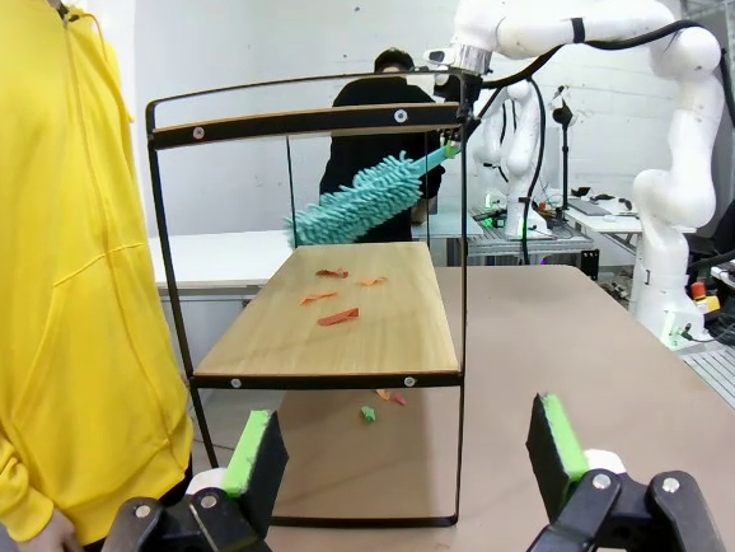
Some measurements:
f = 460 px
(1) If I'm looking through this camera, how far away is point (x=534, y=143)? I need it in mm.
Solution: 1855 millimetres
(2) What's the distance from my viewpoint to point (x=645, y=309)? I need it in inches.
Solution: 34.8 inches
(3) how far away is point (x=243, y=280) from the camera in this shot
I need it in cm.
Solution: 112.5 centimetres
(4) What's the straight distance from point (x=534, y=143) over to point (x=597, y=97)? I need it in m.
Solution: 1.932 metres
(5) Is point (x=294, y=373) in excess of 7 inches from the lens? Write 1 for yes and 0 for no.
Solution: 1
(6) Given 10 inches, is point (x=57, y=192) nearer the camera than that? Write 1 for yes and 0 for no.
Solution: 0
